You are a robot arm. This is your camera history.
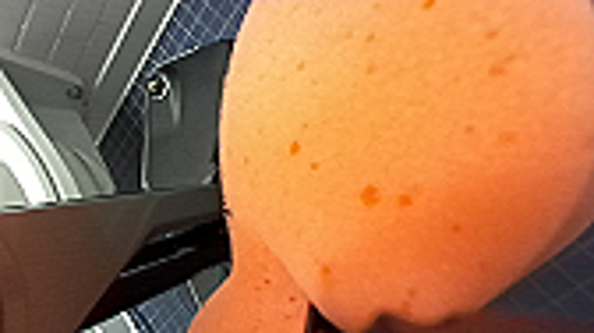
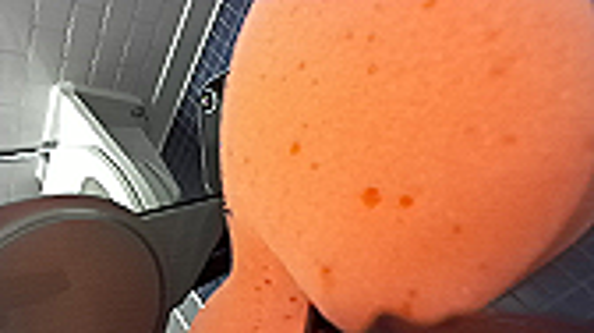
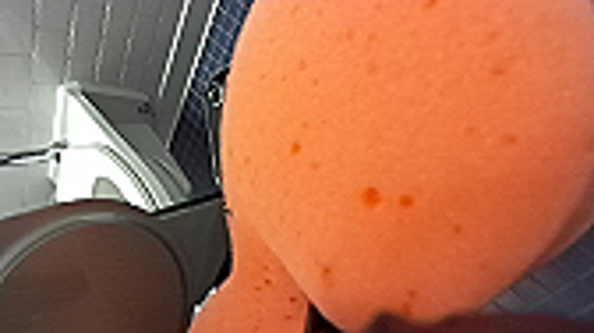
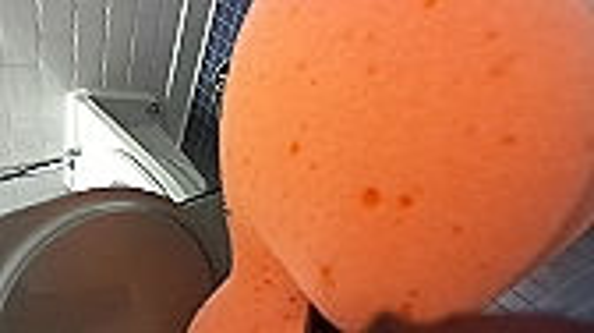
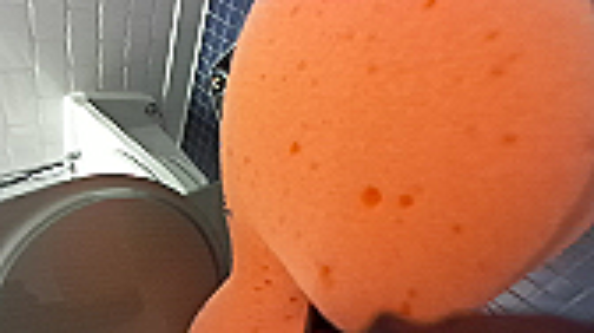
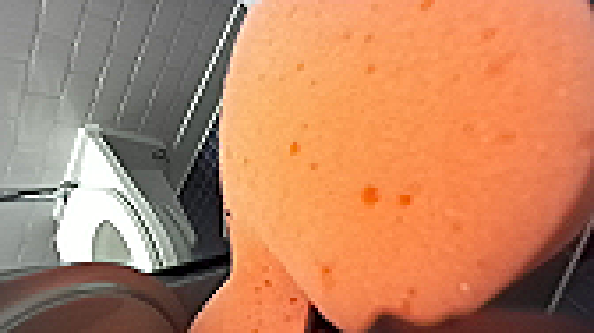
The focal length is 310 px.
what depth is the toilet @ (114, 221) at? 78.2 cm
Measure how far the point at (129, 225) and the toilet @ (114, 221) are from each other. 6.5 cm
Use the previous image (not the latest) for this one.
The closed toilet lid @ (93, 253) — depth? 14.5 cm
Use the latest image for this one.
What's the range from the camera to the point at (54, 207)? 101.4 cm
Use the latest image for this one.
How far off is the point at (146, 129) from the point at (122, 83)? 17.6 cm
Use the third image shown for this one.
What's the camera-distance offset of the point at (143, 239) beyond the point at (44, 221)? 3.9 cm
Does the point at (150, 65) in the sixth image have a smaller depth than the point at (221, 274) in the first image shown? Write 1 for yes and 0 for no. 0
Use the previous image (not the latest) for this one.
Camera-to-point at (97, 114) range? 87.1 cm
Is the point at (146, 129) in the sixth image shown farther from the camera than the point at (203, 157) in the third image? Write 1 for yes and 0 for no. 0
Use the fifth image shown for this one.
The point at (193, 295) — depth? 18.2 cm
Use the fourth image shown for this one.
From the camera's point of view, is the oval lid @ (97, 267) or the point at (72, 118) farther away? the point at (72, 118)
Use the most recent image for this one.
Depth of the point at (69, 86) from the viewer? 84.6 cm
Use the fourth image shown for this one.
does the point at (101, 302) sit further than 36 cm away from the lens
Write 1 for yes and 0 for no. 0
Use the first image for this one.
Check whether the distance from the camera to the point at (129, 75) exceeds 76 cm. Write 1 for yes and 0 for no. 1
